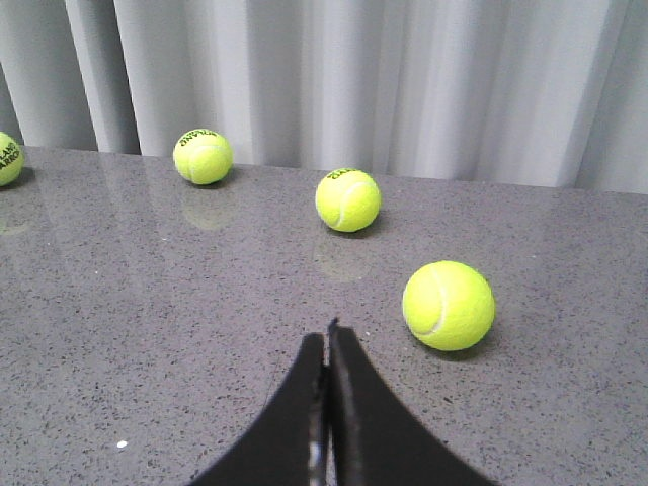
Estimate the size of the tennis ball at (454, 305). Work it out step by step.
True size ≈ 6.7 cm
Edge pixels: (402, 305), (495, 305)
Apparent size = 495 - 402 = 93 px
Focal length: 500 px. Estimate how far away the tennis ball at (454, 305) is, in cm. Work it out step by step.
Distance from the camera = focal length * true size / apparent size = 500 * 6.7 / 93 = 36.0 cm
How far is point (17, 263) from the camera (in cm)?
47.1
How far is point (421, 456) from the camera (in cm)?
6.7
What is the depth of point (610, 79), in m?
0.601
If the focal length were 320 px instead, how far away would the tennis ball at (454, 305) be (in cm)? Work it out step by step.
Distance from the camera = focal length * true size / apparent size = 320 * 6.7 / 93 = 23.1 cm
